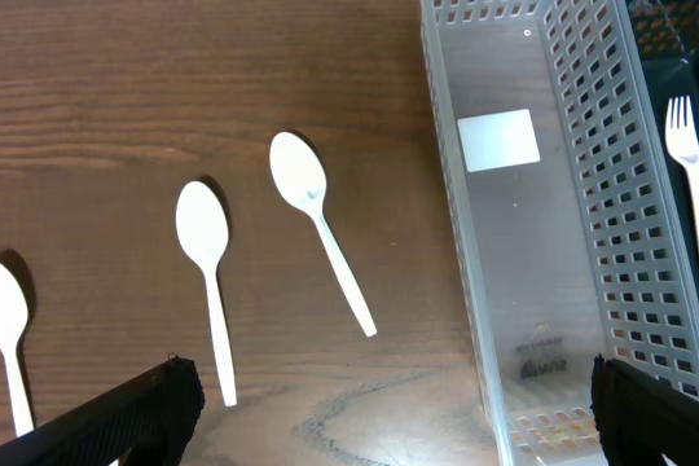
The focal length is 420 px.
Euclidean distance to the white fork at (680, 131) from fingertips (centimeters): 35.5
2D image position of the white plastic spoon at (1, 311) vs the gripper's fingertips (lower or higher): higher
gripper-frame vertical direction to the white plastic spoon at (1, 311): down
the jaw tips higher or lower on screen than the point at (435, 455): higher
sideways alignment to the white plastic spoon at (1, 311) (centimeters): 28.8 left
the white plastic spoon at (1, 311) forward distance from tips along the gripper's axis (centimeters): 17.9
